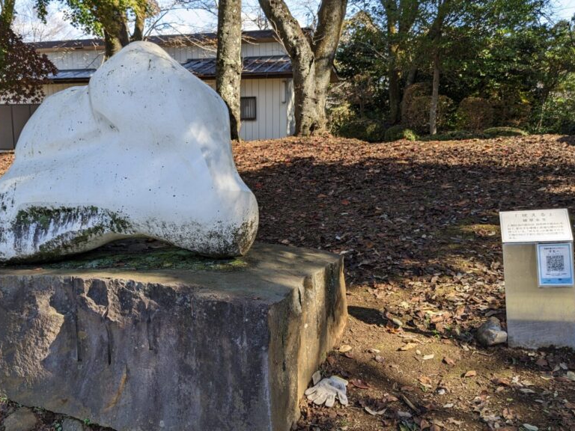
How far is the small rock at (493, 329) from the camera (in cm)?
368.8
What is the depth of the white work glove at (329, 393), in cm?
326.2
